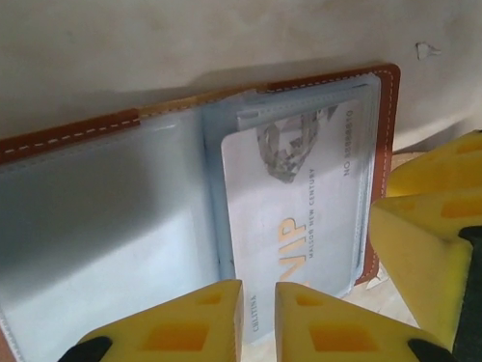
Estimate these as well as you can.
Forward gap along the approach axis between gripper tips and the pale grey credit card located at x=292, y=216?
1.7 inches
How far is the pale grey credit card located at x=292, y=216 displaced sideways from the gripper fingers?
right: 0.4 inches
